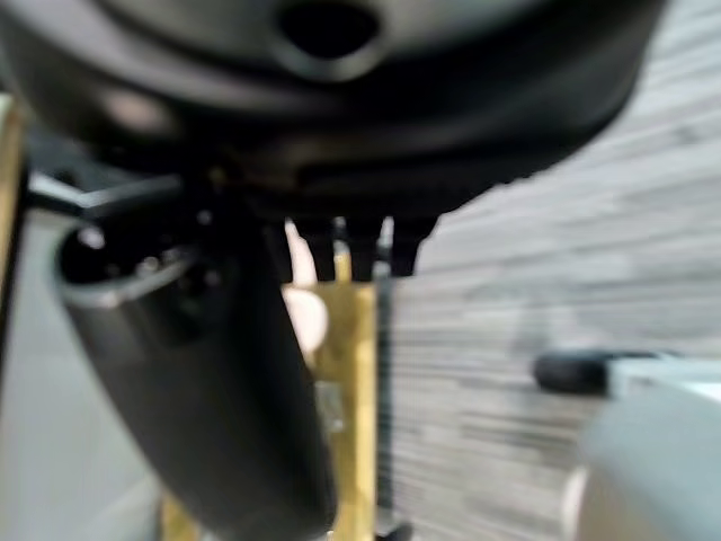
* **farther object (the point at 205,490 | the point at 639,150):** the point at 639,150
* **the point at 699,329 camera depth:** 45.5 cm
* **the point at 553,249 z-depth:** 57.7 cm
